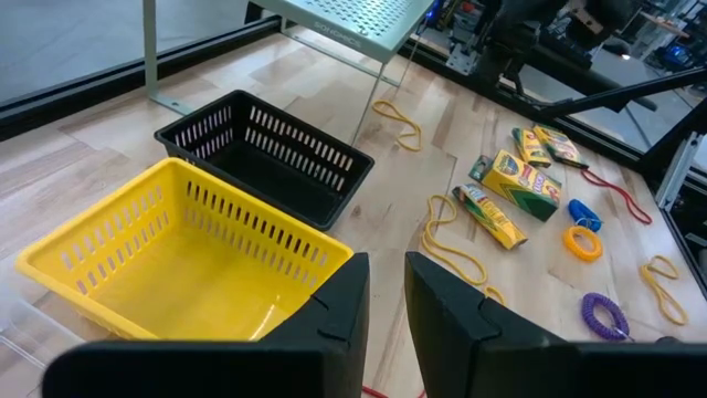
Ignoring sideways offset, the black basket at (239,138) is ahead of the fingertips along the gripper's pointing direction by 10 inches.
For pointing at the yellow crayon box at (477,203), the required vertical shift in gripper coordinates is down.
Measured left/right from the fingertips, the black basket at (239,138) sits 5 inches left.
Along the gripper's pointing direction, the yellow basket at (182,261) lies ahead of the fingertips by 5 inches.
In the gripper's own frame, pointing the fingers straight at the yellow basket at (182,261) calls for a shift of 5 inches left and 3 inches down.
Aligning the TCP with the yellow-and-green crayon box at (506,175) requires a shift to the right.
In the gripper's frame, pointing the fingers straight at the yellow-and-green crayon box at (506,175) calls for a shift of 7 inches right and 3 inches down.
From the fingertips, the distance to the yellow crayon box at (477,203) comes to 13 inches.
